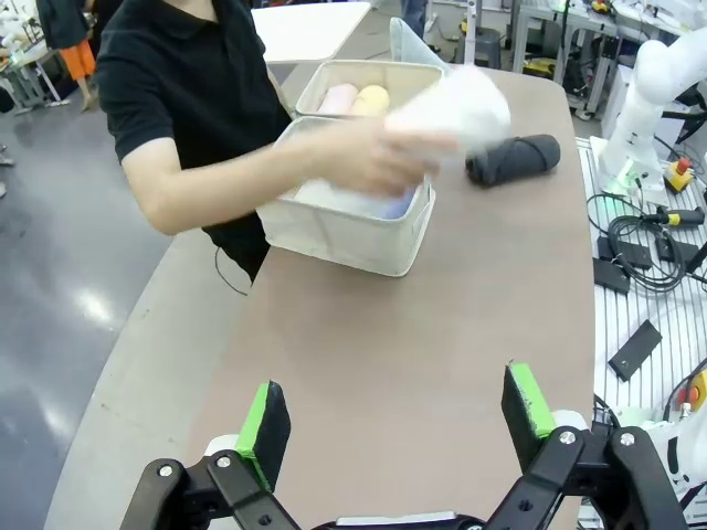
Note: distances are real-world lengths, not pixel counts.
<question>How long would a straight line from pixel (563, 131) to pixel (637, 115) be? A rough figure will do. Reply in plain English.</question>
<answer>The distance is about 21 cm.</answer>
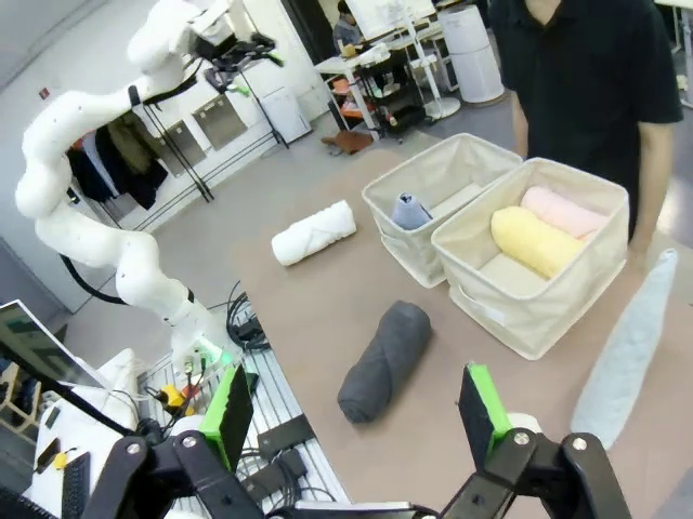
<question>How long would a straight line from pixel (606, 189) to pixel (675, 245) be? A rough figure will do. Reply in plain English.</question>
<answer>The distance is about 145 cm.</answer>
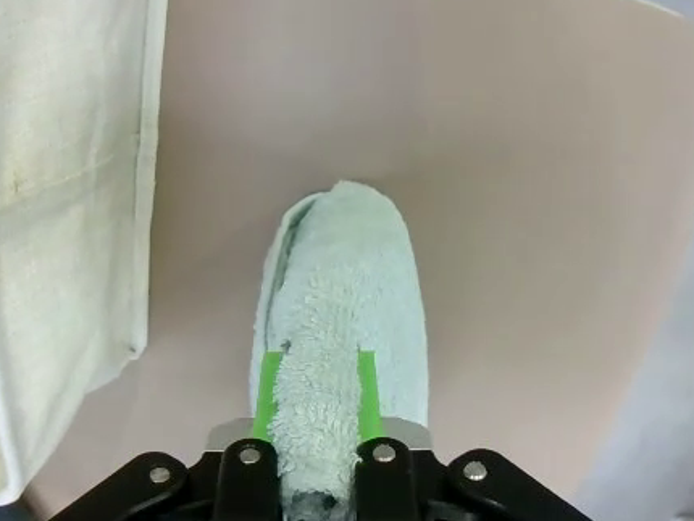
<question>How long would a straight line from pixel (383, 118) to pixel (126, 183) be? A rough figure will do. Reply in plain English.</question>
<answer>The distance is about 13 cm.</answer>
